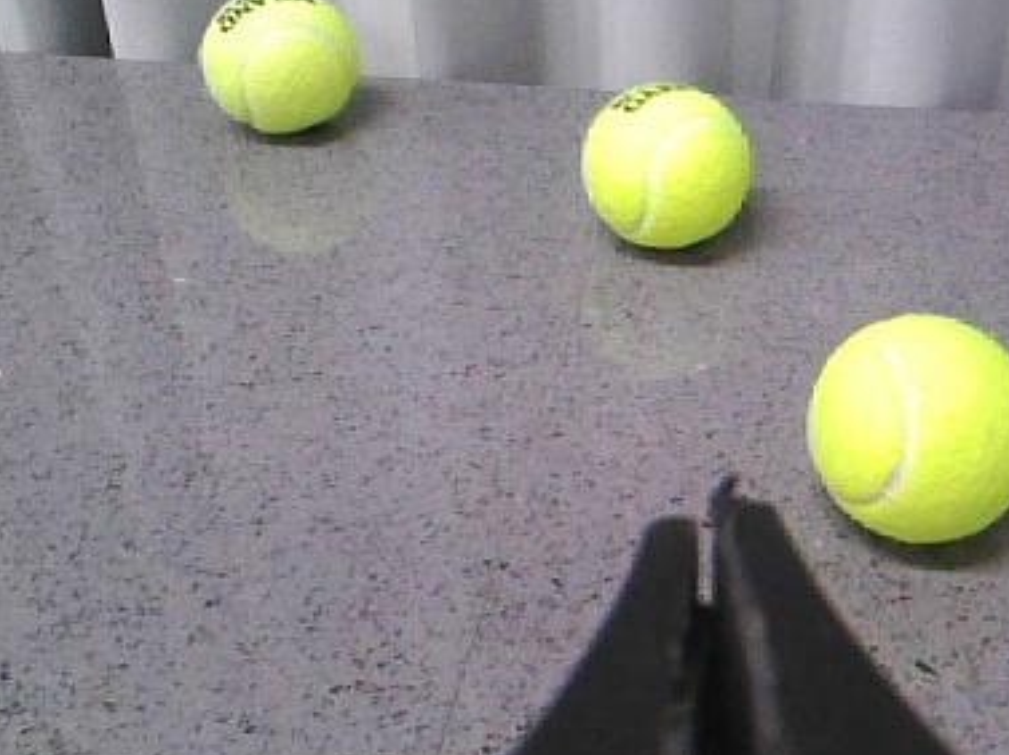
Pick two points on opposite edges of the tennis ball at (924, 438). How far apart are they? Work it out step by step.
True size ≈ 6.5 cm
Opposite edges: (924, 314), (924, 542)
Apparent size = 542 − 314 = 228 px
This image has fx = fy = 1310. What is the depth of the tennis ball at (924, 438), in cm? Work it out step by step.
Depth = focal length × true size ÷ apparent size = 1310 × 6.5 ÷ 228 = 37.3 cm
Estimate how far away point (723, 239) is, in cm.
54.9
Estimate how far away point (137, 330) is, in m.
0.48
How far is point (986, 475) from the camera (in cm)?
37.0
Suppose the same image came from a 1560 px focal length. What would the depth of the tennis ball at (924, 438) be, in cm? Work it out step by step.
Depth = focal length × true size ÷ apparent size = 1560 × 6.5 ÷ 228 = 44.5 cm
